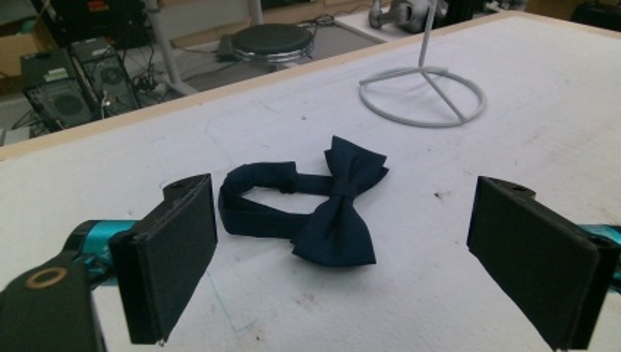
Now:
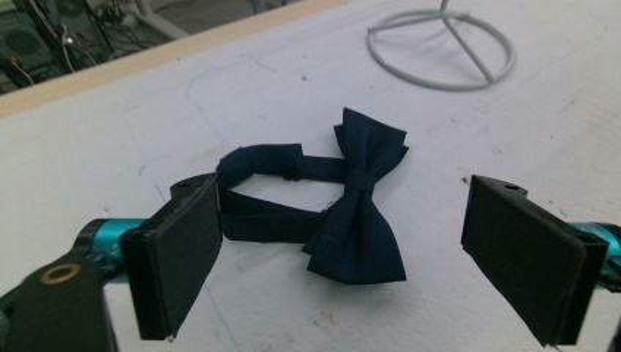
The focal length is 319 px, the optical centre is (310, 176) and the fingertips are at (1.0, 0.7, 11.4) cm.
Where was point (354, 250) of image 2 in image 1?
[334, 241]
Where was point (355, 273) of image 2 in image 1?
[333, 258]
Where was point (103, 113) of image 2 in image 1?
[135, 142]
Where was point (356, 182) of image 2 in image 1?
[339, 189]
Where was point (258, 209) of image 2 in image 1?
[255, 208]
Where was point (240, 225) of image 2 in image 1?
[239, 220]
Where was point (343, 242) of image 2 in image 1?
[324, 234]
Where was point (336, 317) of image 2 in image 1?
[316, 298]
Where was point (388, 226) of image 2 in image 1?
[363, 222]
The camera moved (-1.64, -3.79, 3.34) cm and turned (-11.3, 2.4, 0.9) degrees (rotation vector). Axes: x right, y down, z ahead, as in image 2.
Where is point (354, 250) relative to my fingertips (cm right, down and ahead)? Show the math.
Match in image 1: (334, 241)
Lens distortion: small
With the camera's turn undone = (334, 241) rotated by (11.3, -2.4, -0.9) degrees = (321, 177)
Shift in y = 177 - 250 = -73 px
Pixels from centre = 177 - 176 = 1 px
Depth = (focal length * move down - pixels from centre * move ahead) / shift = (319 * (-3.79) - 1 * 3.34) / (-73) = (-1209.01 - 3.34) / (-73) = -1212.35 / (-73) = 16.6 cm
Right of the camera = (x - centre x) * depth / focal length = (354 - 310) * 16.6 / 319 = 2.3 cm
Down from the camera = (y - centre y) * depth / focal length = (250 - 176) * 16.6 / 319 = 3.9 cm
Offset = (right, down, depth) - fingertips = (2.3, 3.9, 16.6) - (1.0, 0.7, 11.4) = (1.3, 3.2, 5.2) cm
If I closed now, would that point be between the fingertips? no
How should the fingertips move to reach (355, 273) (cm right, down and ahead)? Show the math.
Match in image 1: (333, 258)
Lens distortion: small
With the camera's turn undone = (333, 258) rotated by (11.3, -2.4, -0.9) degrees = (320, 193)
Shift in y = 193 - 273 = -80 px
Pixels from centre = 193 - 176 = 17 px
Depth = (focal length * move down - pixels from centre * move ahead) / shift = (319 * (-3.79) - 17 * 3.34) / (-80) = (-1209.01 - 56.78) / (-80) = -1265.79 / (-80) = 15.8 cm
Right of the camera = (x - centre x) * depth / focal length = (355 - 310) * 15.8 / 319 = 2.2 cm
Down from the camera = (y - centre y) * depth / focal length = (273 - 176) * 15.8 / 319 = 4.8 cm
Offset = (right, down, depth) - fingertips = (2.2, 4.8, 15.8) - (1.0, 0.7, 11.4) = (1.2, 4.1, 4.4) cm
If I closed now, would that point be between the fingertips? no
